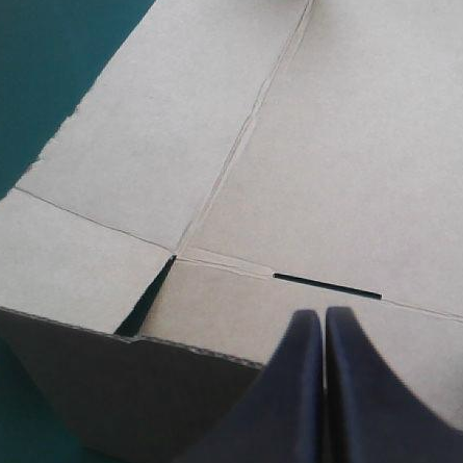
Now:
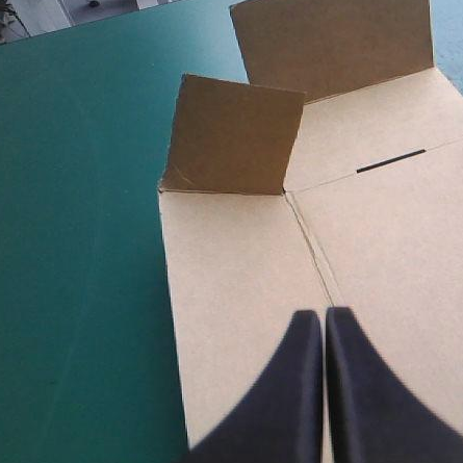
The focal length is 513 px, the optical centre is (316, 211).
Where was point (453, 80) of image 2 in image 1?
out of view
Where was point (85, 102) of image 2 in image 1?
[64, 6]
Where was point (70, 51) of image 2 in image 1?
out of view
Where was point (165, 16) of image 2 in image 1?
out of view
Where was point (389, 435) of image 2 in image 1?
on the gripper
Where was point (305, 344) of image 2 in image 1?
on the gripper
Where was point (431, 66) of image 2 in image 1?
out of view
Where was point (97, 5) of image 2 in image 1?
out of view
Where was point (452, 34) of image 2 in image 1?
out of view
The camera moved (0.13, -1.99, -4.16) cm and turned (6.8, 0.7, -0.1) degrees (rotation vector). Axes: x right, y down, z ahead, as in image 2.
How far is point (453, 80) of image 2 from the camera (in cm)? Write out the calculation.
Same point in image 1: out of view, so can't triangulate
Depth ≈ 48.1 cm
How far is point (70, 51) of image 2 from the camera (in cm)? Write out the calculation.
Same point in image 1: out of view, so can't triangulate
Depth ≈ 62.8 cm
